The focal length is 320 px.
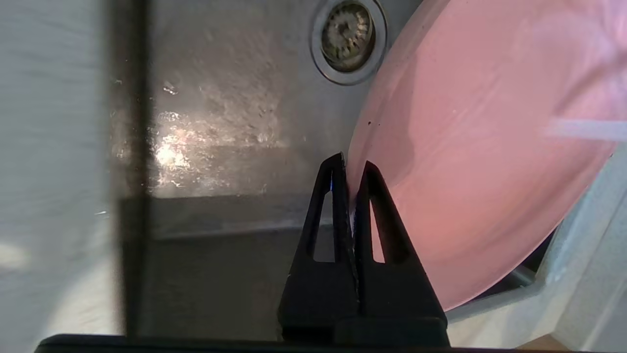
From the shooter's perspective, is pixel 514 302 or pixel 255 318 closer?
pixel 255 318

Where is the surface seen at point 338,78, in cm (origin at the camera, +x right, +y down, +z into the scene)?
(3.8, -15.3, 46.9)

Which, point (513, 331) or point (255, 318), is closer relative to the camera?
point (255, 318)

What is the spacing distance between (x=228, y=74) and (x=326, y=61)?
14.0cm

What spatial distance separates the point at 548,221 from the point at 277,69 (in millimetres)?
348

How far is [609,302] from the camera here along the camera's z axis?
0.466m

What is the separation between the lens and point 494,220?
204 mm

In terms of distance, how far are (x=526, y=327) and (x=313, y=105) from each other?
44.8 cm

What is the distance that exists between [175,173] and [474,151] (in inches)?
13.67

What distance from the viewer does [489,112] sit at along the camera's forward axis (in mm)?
162

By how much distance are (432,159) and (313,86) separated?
0.327m

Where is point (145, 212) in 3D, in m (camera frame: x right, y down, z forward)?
(-0.200, 0.035, 0.380)

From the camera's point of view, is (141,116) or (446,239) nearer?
(446,239)

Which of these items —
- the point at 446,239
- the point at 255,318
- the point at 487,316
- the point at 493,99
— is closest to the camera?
the point at 493,99

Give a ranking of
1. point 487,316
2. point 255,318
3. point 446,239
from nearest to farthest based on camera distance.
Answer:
point 446,239 < point 255,318 < point 487,316

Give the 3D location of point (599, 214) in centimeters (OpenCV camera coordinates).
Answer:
(40.2, 4.4, 44.4)

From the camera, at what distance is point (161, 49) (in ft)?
1.178

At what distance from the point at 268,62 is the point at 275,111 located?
65mm

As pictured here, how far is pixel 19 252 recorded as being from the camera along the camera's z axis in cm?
19.8

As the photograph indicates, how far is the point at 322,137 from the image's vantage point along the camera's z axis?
0.492 m

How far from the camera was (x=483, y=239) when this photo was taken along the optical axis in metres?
0.205

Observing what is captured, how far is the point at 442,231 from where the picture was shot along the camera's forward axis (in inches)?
7.61

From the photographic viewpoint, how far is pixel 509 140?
0.587ft
